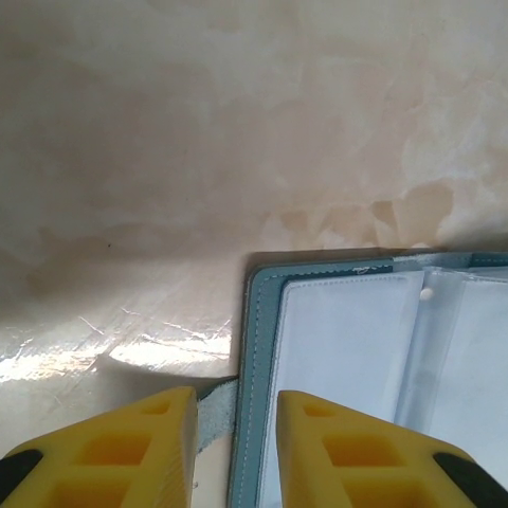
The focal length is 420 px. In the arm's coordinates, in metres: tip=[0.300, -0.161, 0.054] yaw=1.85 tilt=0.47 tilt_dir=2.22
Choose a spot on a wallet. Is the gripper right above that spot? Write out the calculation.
Wallet: at (451, 346)
Spot straight below the gripper: (180, 332)
Error right in the image ≈ 0.106 m
Error up in the image ≈ -0.021 m
Image right, in the arm's axes = (cos(yaw), sin(yaw)) = (cos(1.85), sin(1.85)) = (-0.276, 0.961)
Image up, in the arm's axes = (-sin(yaw), cos(yaw)) = (-0.961, -0.276)
Move = error right * image right + error up * image up = 0.106 * (-0.276, 0.961) + (-0.021) * (-0.961, -0.276) = (-0.009, 0.108) m
Target = tip + move = (0.300, -0.161) + (-0.009, 0.108) = (0.291, -0.053) m
Length of the move = sqrt((-0.009)^2 + 0.108^2) = 0.108 m
Lined up (within 0.02 m)? 0.108 >= 0.02, so no
